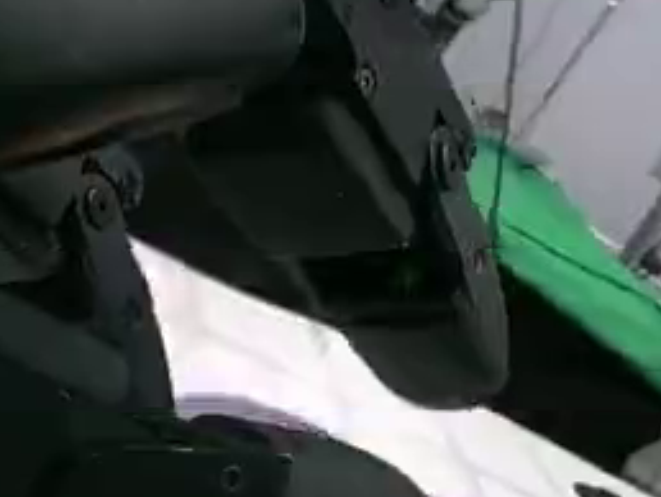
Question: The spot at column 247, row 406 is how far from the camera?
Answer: Approximately 16 inches.

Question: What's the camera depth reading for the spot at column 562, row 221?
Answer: Approximately 50 inches.

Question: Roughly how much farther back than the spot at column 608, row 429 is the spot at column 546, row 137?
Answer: Approximately 52 inches.

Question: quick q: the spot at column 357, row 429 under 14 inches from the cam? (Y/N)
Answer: N.

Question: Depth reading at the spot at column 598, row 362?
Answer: Approximately 39 inches.

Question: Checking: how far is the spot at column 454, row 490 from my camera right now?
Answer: Approximately 22 inches.

